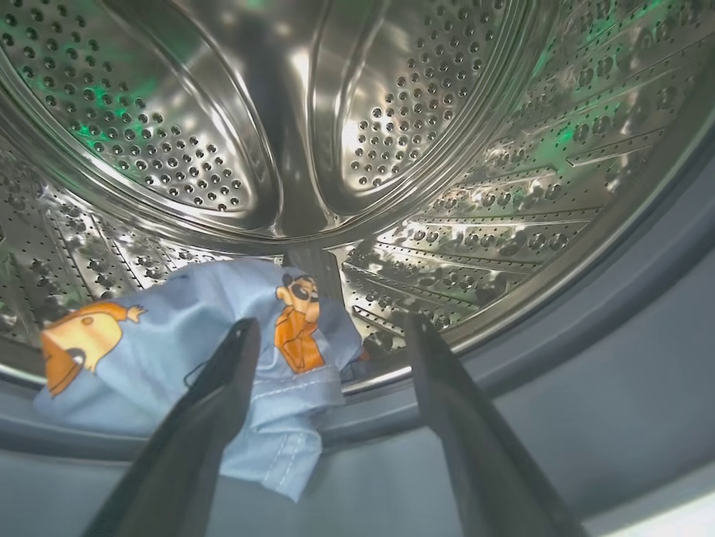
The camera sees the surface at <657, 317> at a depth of 122 millimetres.
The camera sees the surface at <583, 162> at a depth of 278 millimetres.
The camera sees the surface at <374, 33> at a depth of 331 millimetres.
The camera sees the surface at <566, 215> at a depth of 281 millimetres.
